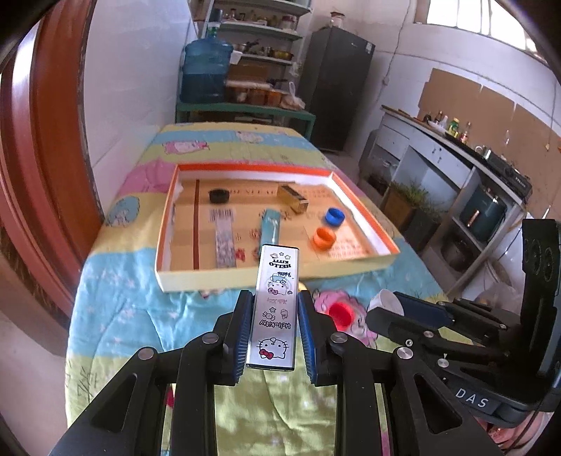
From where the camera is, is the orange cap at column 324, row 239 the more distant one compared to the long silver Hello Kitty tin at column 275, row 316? Yes
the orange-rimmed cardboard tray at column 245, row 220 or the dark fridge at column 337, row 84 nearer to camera orange-rimmed cardboard tray
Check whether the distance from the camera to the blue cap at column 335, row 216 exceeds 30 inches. No
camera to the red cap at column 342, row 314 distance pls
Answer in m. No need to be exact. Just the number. 0.21
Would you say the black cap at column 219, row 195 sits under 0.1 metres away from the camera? No
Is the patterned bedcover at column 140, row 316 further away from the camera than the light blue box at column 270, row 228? No
